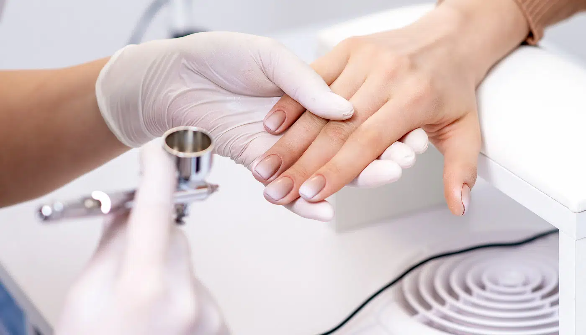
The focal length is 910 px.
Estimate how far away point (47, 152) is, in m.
0.650
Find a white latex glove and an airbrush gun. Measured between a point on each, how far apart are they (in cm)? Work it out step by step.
White latex glove: at (222, 97), depth ≈ 66.1 cm
Airbrush gun: at (187, 181), depth ≈ 41.1 cm
Difference in the image plane ≈ 5.7 cm
Depth difference = 66.1 - 41.1 = 25.0 cm
Straight-line distance = √(difference in the image plane² + depth difference²) = √(5.7² + 25.0²) = 25.6 cm
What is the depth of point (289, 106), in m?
0.653
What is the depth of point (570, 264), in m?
0.547
